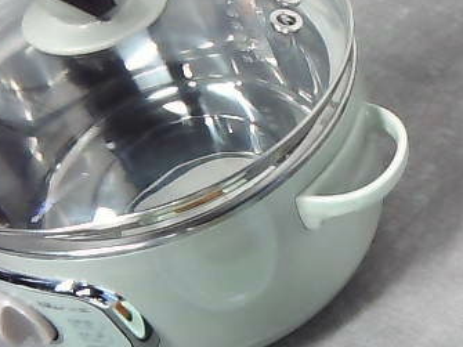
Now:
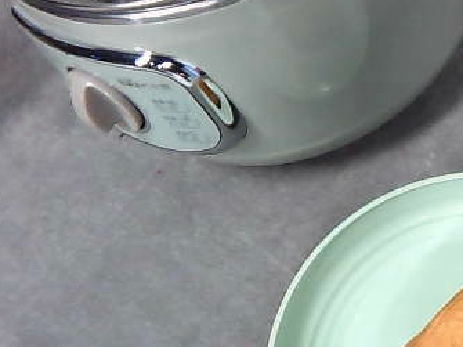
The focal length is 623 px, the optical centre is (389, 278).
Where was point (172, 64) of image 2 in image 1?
[91, 291]
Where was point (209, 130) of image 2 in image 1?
[121, 345]
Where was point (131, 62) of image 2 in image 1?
[51, 288]
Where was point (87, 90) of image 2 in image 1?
[4, 310]
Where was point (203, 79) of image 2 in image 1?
[120, 301]
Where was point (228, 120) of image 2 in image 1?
[141, 334]
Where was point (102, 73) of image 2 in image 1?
[21, 295]
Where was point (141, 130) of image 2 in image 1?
[53, 342]
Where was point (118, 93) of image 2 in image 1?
[34, 311]
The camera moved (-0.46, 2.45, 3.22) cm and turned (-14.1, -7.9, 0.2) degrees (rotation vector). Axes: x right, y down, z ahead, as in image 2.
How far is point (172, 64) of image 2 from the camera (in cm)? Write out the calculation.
Match in image 1: (91, 291)
Lens distortion: small
Corrected for the turn = (91, 291) rotated by (14.1, 7.9, -0.2) degrees = (185, 139)
Disparity in y = 139 - 64 = 75 px
Pixels from centre = 139 - 278 = -139 px
Depth = (focal length * move down - pixels from centre * move ahead) / disparity = (623 * 2.45 - (-139) * 3.22) / 75 = (1526.35 - (-447.58)) / 75 = 1973.93 / 75 = 26.3 cm
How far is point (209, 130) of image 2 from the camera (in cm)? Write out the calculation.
Match in image 1: (121, 345)
Lens distortion: small
Corrected for the turn = (121, 345) rotated by (14.1, 7.9, -0.2) degrees = (217, 192)
Disparity in y = 192 - 130 = 62 px
Pixels from centre = 192 - 278 = -86 px
Depth = (focal length * move down - pixels from centre * move ahead) / disparity = (623 * 2.45 - (-86) * 3.22) / 62 = (1526.35 - (-276.92)) / 62 = 1803.27 / 62 = 29.1 cm
